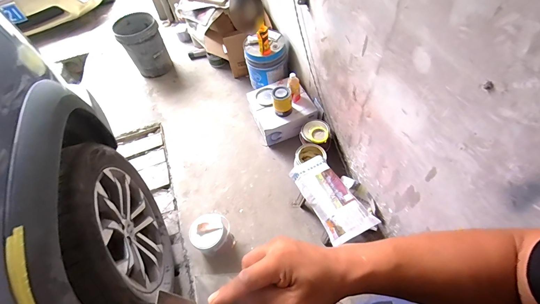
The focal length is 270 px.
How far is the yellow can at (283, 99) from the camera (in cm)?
147.1
